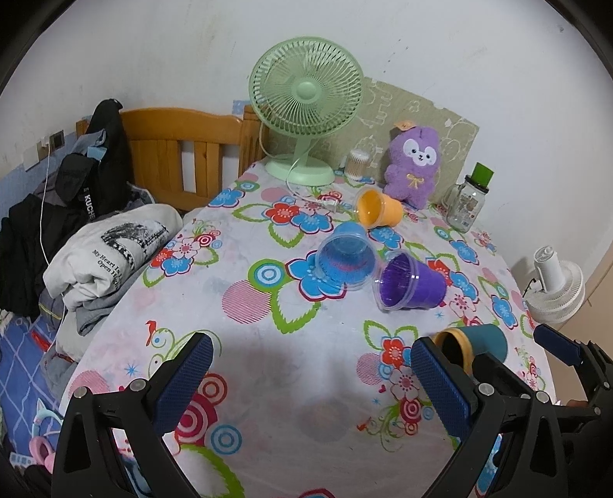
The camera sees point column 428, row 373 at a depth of 84 millimeters.
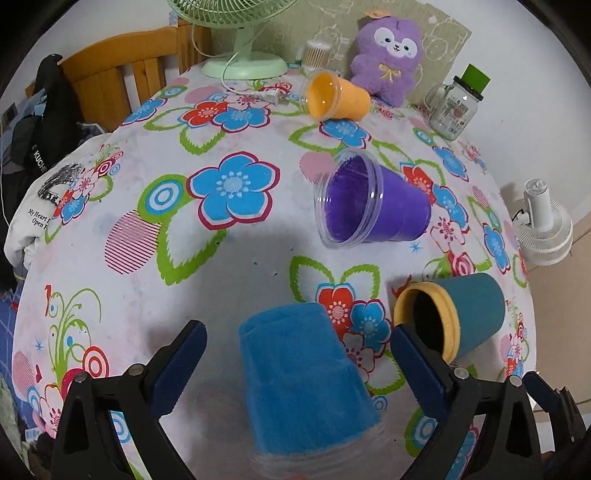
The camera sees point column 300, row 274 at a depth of 172 millimeters.
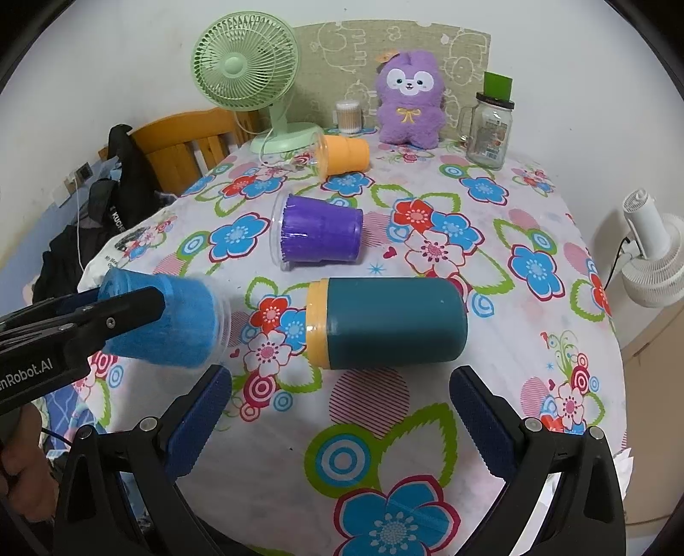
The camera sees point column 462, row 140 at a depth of 483 millimeters.
